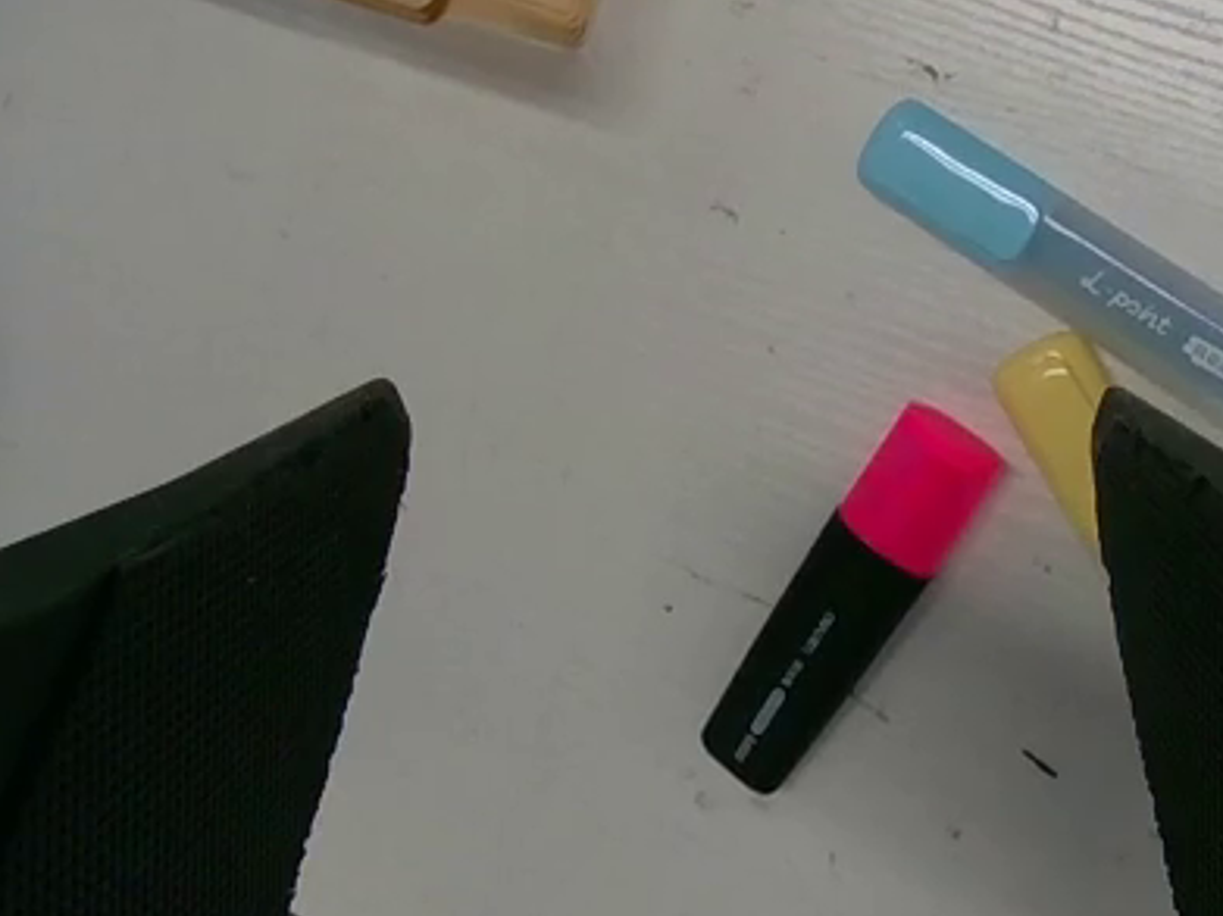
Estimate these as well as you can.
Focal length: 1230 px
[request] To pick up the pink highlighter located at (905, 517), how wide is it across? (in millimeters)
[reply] 25 millimeters
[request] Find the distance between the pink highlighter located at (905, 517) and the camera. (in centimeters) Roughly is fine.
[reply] 28 centimeters
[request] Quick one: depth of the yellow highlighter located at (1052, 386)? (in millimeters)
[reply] 269 millimeters
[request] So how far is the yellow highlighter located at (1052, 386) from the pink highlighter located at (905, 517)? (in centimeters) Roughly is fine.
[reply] 4 centimeters
